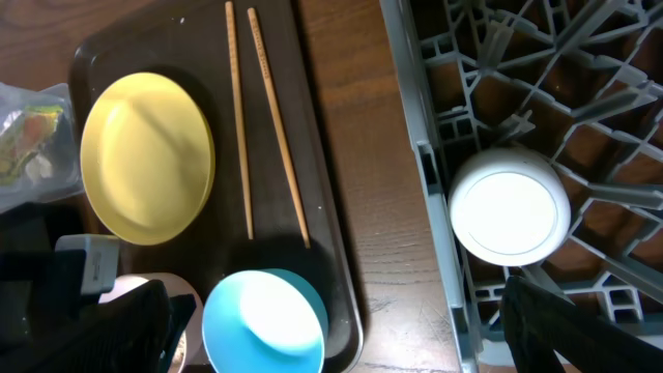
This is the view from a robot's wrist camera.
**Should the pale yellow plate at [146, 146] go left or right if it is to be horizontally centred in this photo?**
right

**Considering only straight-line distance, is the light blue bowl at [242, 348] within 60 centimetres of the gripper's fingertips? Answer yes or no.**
yes

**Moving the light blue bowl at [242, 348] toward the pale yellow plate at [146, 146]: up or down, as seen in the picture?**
up

